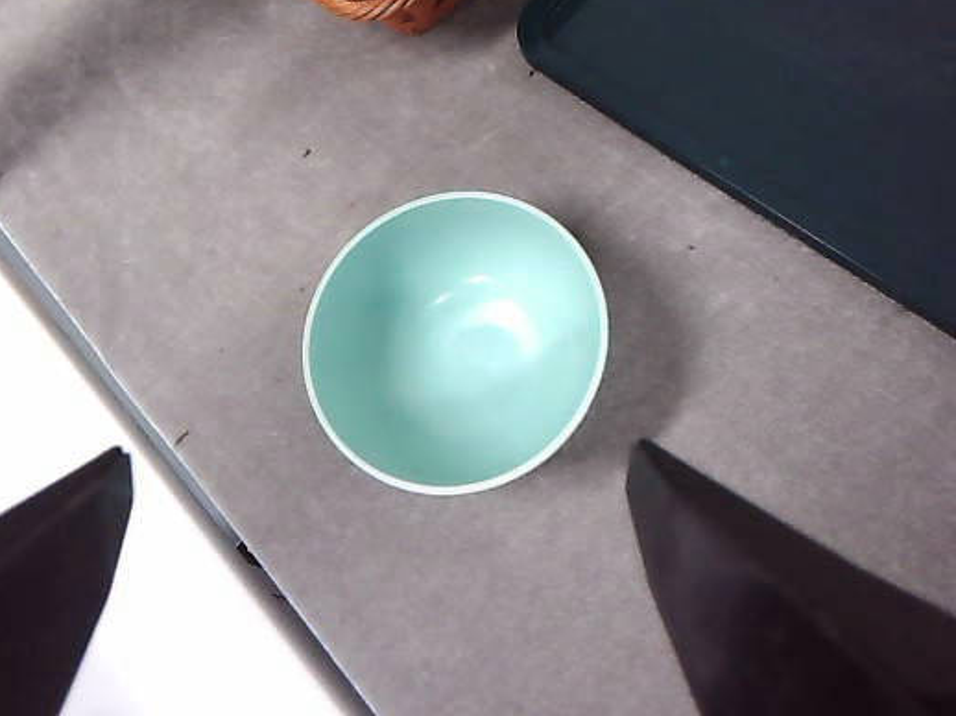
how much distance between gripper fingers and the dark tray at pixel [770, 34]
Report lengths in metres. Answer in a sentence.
The separation between the fingertips and the dark tray at pixel [770, 34] measures 0.331m.
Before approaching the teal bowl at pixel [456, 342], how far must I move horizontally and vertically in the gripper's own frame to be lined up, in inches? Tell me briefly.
It's 1.3in to the right and 3.6in down.
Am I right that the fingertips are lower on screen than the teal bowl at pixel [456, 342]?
Yes.
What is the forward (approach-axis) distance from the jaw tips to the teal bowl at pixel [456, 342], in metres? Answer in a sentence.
For the fingertips to be even with the teal bowl at pixel [456, 342], the arm must advance 0.231m.
